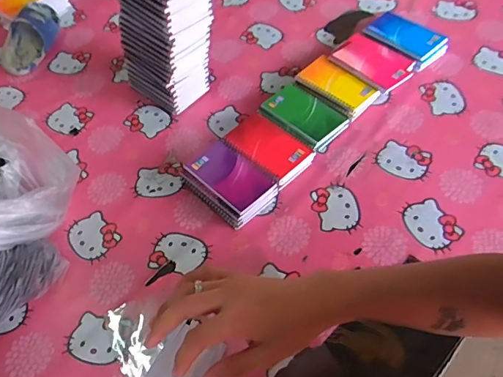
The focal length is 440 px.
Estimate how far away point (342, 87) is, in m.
0.79
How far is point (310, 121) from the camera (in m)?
0.78
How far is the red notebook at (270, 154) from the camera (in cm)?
74.7
